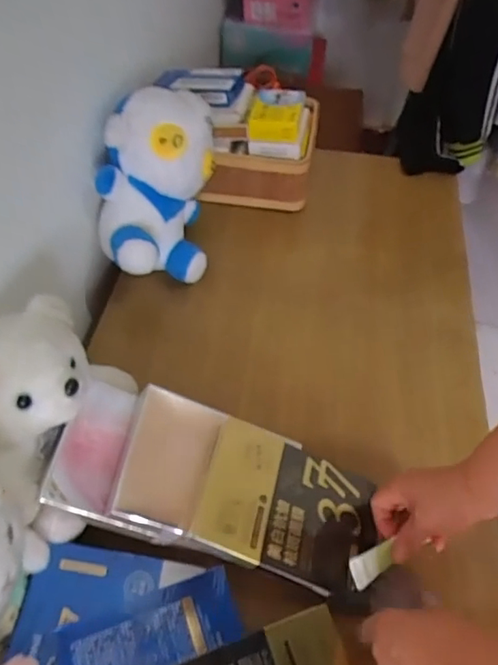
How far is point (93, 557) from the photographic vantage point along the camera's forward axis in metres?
0.496

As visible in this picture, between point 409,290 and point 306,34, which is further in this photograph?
point 306,34

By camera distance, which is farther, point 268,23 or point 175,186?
point 268,23

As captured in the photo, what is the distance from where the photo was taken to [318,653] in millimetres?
465

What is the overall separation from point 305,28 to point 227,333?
46.07 inches

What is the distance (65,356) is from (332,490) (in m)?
0.295

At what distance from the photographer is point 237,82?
846mm

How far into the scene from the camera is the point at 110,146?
686 millimetres

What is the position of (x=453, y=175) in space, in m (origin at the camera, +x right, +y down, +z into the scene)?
(0.353, -0.271, 0.923)

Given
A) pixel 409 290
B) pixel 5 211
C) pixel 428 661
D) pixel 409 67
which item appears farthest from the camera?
pixel 5 211

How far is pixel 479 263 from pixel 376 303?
0.765 metres

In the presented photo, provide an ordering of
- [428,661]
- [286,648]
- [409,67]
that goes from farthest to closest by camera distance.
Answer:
[409,67]
[286,648]
[428,661]

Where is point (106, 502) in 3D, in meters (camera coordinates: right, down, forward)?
(-0.132, 0.157, 0.496)

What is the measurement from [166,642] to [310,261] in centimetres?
55.2

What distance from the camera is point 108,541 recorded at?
1.651 feet

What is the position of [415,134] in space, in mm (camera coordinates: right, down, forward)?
(384, -457, 1235)

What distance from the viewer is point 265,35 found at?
1.456 meters

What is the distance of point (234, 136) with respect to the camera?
834 millimetres

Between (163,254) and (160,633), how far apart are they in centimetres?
46.4

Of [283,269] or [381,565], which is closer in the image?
[381,565]

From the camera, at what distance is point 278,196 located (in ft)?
2.798

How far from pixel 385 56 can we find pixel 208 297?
91.2 centimetres

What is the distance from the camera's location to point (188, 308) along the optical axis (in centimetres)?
75.4
